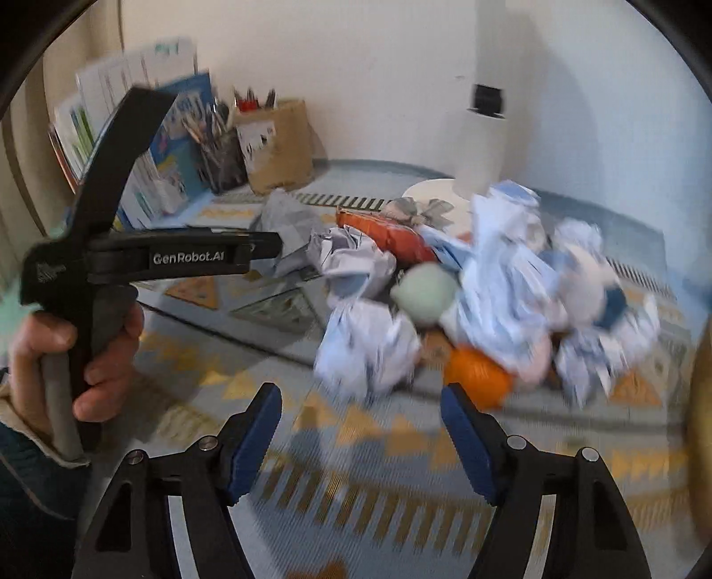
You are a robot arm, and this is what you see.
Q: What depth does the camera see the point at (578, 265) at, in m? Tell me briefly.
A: Somewhere near 0.113 m.
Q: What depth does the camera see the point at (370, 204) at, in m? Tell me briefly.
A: Somewhere near 0.291 m.
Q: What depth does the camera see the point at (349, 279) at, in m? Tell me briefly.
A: Somewhere near 0.161 m.
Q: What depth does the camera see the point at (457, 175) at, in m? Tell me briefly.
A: Somewhere near 0.263 m.
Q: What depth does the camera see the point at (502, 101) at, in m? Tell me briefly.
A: Somewhere near 0.178 m.
